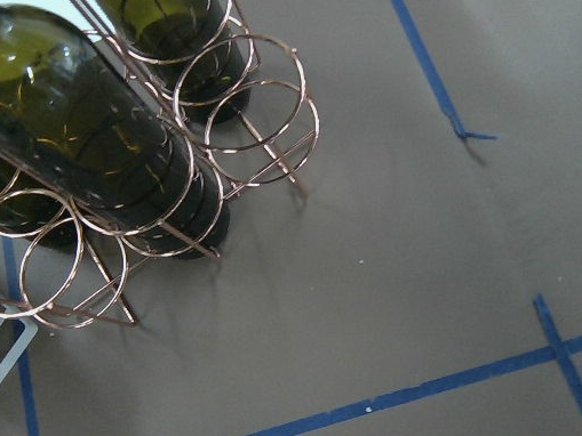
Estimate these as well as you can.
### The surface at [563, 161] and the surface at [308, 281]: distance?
roughly 21.0 centimetres

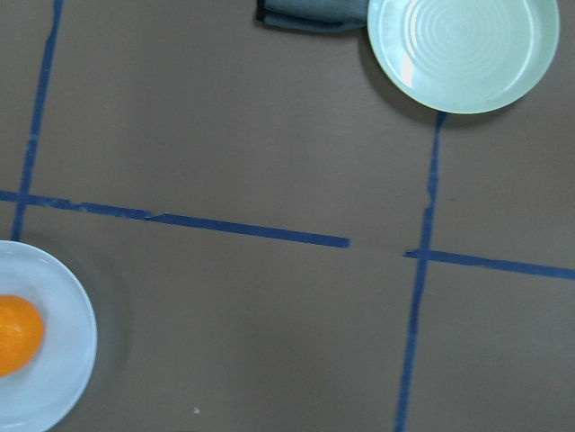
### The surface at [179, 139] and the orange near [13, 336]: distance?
roughly 22.8 centimetres

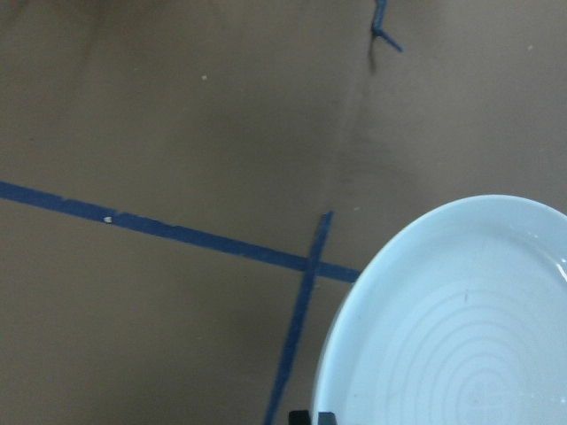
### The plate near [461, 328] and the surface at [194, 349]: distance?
roughly 16.1 centimetres

